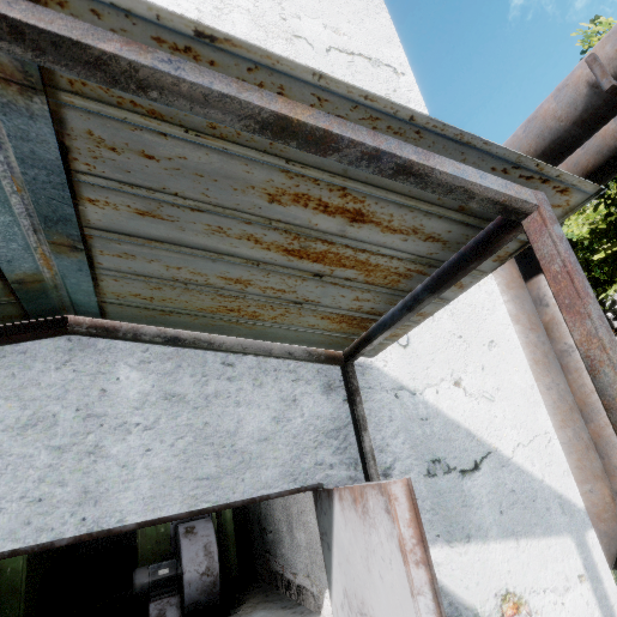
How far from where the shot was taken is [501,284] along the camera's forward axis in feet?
13.8

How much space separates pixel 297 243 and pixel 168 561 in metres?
8.45

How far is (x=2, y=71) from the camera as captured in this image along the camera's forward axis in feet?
3.04

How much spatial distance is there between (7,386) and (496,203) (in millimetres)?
2159

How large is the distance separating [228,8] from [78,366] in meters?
3.58

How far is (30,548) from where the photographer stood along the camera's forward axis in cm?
157

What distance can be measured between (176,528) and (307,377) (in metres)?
7.88

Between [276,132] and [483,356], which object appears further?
[483,356]

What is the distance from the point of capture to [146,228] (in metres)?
1.38

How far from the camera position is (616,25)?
3.18m

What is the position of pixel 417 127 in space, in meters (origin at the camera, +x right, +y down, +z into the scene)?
(0.29, -0.47, 1.03)

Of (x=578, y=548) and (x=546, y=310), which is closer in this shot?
(x=578, y=548)

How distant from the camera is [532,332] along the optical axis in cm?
394

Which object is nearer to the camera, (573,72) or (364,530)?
(364,530)

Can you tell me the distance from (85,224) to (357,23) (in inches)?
180

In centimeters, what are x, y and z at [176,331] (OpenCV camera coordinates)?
(-69, 13, 207)

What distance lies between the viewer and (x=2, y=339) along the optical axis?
1790 millimetres

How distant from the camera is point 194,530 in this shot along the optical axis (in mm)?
7593

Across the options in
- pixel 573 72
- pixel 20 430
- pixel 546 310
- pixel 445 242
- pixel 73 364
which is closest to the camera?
pixel 445 242

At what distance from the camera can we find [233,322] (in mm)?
2027

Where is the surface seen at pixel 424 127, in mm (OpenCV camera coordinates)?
(309, -472, 1027)

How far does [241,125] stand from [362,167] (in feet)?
1.05

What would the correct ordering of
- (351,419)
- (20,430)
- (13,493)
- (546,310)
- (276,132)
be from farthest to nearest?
1. (546,310)
2. (351,419)
3. (20,430)
4. (13,493)
5. (276,132)
